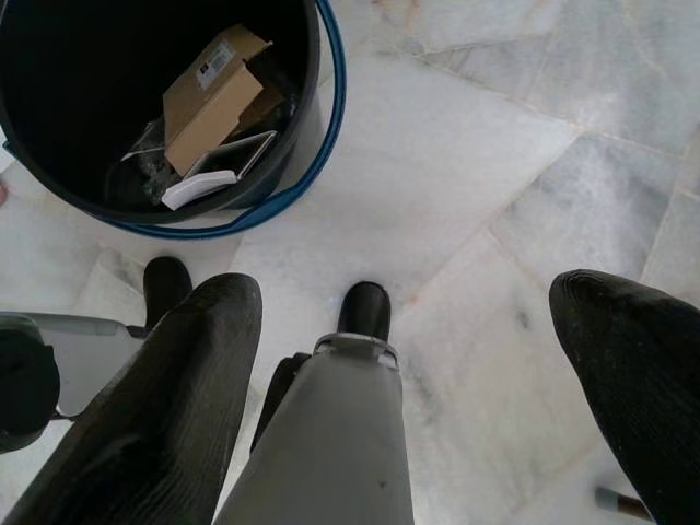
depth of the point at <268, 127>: 435 millimeters.
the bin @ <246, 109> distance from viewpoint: 426 millimeters.
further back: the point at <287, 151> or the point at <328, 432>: The point at <287, 151>.
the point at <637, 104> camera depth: 622 millimeters.
